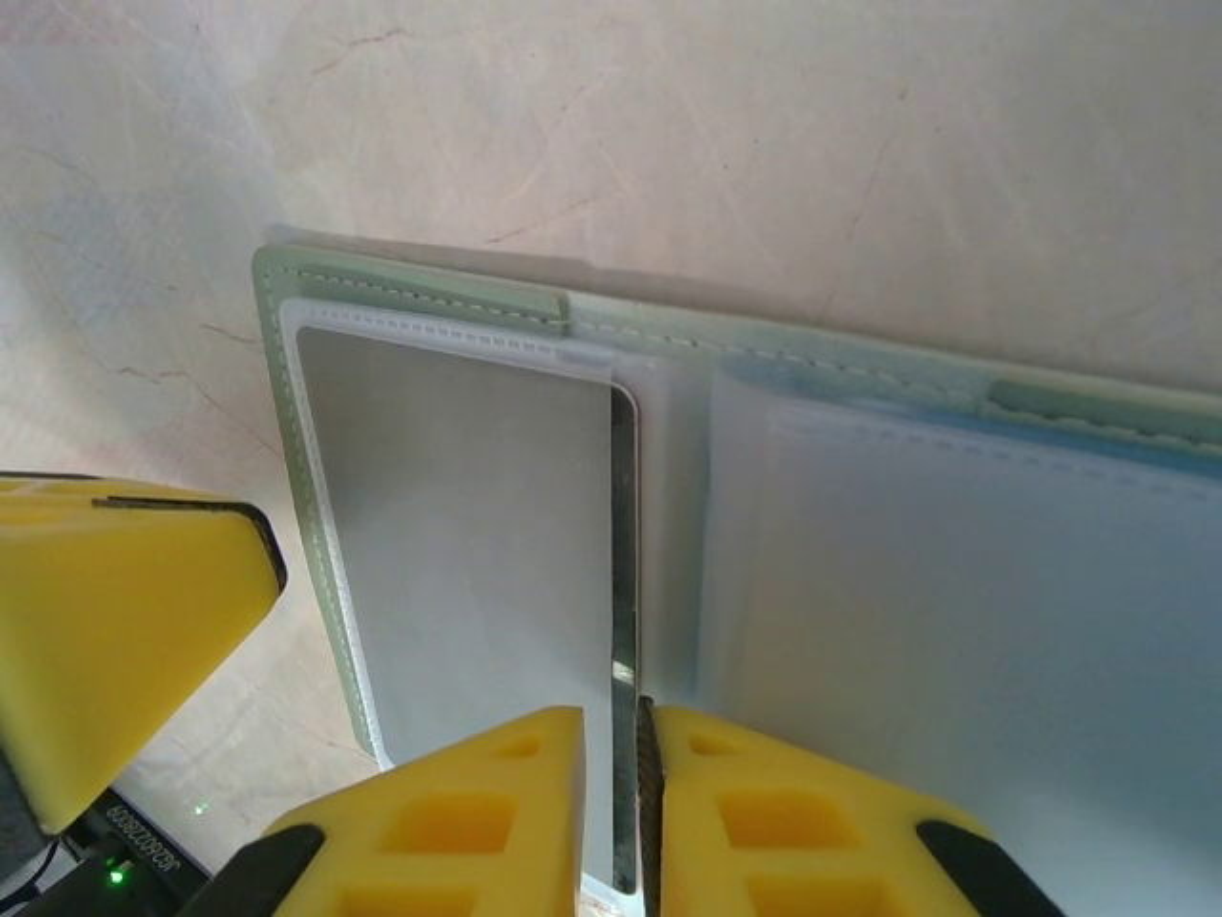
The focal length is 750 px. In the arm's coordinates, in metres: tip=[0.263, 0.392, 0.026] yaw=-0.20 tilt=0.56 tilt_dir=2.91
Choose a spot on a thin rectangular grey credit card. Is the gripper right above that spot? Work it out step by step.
Thin rectangular grey credit card: at (482, 476)
Going straight down, the gripper lands at: (639, 712)
Gap right in the image ~ -0.023 m
Gap up in the image ~ 0.029 m
Image right, in the arm's axes = (cos(yaw), sin(yaw)) = (cos(-0.20), sin(-0.20)) = (0.980, -0.199)
Image up, in the arm's axes = (-sin(yaw), cos(yaw)) = (0.199, 0.980)
Move = gap right * image right + gap up * image up = -0.023 * (0.980, -0.199) + 0.029 * (0.199, 0.980) = (-0.017, 0.033) m
New position = tip + move = (0.263, 0.392) + (-0.017, 0.033) = (0.246, 0.425) m
Length of the move = sqrt((-0.017)**2 + 0.033**2) = 0.037 m
Lined up (within 0.02 m)? 0.037 >= 0.02, so no
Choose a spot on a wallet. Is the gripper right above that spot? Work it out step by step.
Wallet: at (927, 564)
Going straight down, the gripper lands at: (639, 712)
Gap right in the image ~ 0.030 m
Gap up in the image ~ 0.034 m
Image right, in the arm's axes = (cos(yaw), sin(yaw)) = (cos(-0.20), sin(-0.20)) = (0.980, -0.199)
Image up, in the arm's axes = (-sin(yaw), cos(yaw)) = (0.199, 0.980)
Move = gap right * image right + gap up * image up = 0.030 * (0.980, -0.199) + 0.034 * (0.199, 0.980) = (0.036, 0.027) m
New position = tip + move = (0.263, 0.392) + (0.036, 0.027) = (0.299, 0.419) m
Length of the move = sqrt(0.036**2 + 0.027**2) = 0.045 m
Lined up (within 0.02 m)? 0.045 >= 0.02, so no
